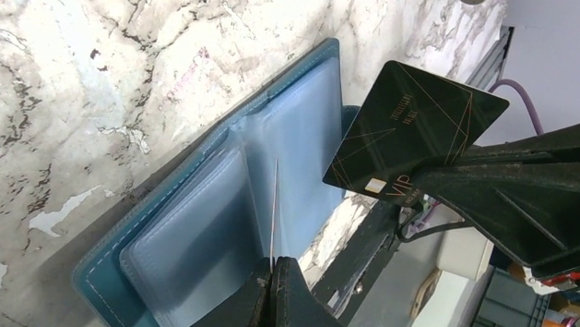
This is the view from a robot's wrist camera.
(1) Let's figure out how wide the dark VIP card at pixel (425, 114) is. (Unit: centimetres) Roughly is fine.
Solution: ~5 cm
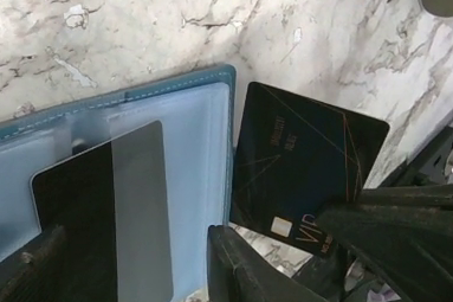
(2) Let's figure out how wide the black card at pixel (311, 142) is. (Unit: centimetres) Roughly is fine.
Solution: ~5 cm
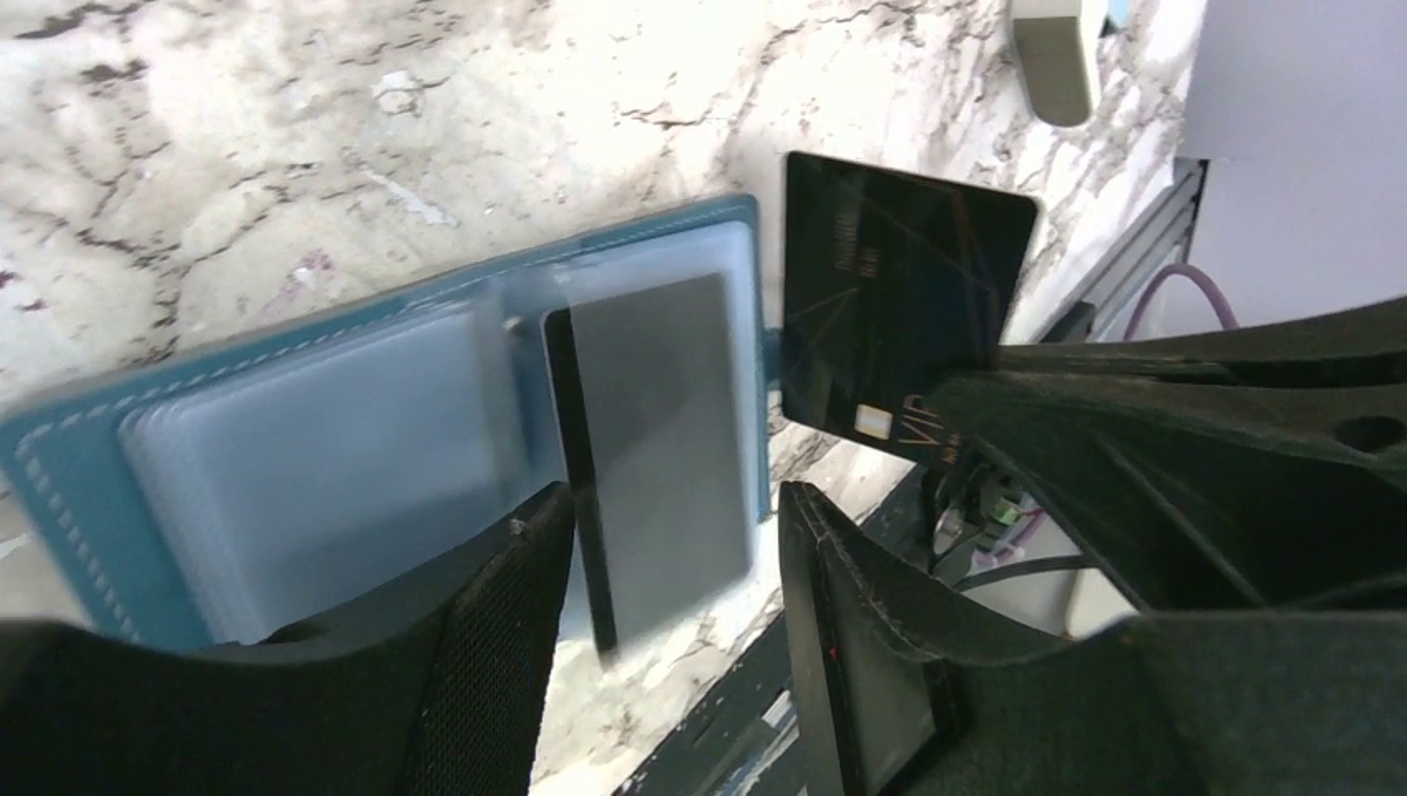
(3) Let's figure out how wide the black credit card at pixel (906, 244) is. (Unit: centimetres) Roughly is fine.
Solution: ~5 cm
